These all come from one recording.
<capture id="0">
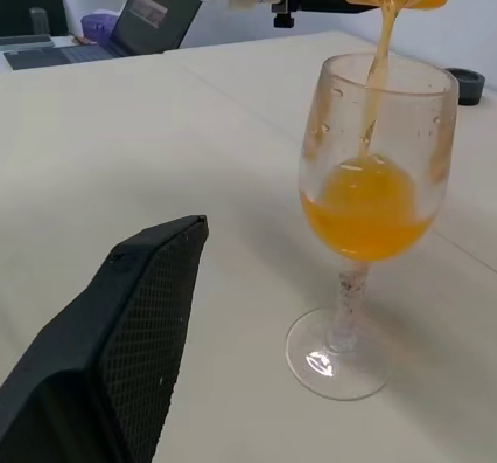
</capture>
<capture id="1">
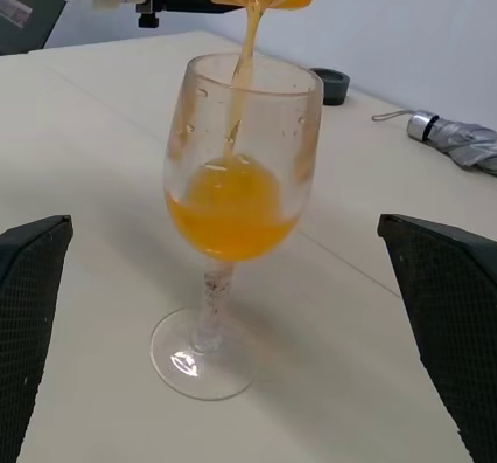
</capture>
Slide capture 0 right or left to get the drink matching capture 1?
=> Left.
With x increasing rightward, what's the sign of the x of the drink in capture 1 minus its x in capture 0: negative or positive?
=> Negative.
